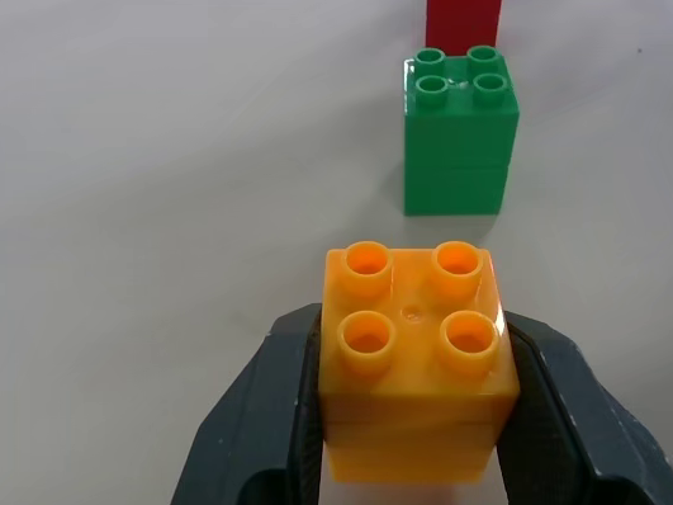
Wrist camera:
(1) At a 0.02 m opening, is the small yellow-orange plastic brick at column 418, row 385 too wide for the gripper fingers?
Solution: Yep.
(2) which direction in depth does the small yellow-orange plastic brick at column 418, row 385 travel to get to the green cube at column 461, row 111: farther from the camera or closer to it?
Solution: Farther.
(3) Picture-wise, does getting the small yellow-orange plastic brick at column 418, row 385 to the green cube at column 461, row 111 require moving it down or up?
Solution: Up.
